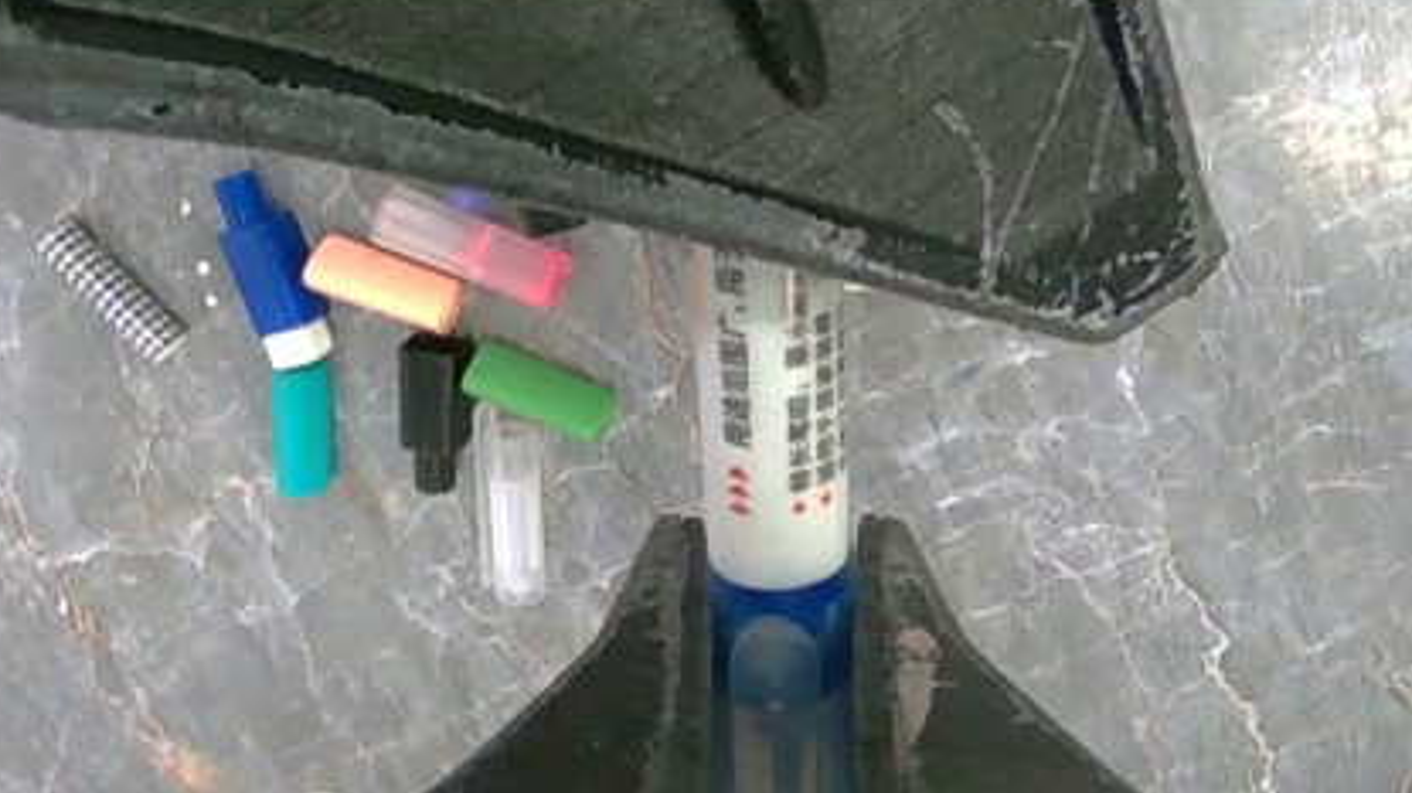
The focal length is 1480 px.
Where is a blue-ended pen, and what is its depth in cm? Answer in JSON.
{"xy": [763, 311], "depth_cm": 10.3}
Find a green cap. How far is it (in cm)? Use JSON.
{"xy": [515, 379], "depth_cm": 30.3}
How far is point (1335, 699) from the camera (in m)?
0.31
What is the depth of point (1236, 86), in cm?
26.9
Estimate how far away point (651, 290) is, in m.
0.30
